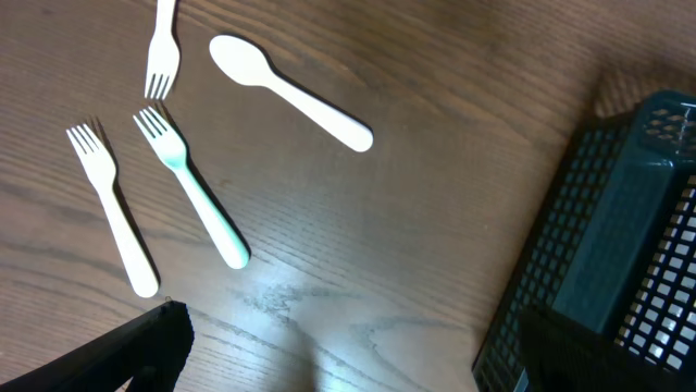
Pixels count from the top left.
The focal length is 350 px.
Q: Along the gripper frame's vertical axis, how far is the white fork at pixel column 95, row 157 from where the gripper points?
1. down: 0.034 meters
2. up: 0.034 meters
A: 1
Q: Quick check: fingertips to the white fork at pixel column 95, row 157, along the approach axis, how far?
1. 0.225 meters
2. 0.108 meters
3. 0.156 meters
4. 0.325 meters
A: 1
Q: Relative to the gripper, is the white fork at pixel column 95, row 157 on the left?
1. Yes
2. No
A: 1
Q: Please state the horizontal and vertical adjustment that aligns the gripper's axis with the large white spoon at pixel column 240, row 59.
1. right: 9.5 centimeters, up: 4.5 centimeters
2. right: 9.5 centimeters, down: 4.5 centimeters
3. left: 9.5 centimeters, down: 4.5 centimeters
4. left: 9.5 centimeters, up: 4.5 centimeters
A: 4
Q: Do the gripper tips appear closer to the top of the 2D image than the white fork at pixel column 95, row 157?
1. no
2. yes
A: 1
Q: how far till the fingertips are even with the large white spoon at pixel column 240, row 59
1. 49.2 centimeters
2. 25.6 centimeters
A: 2
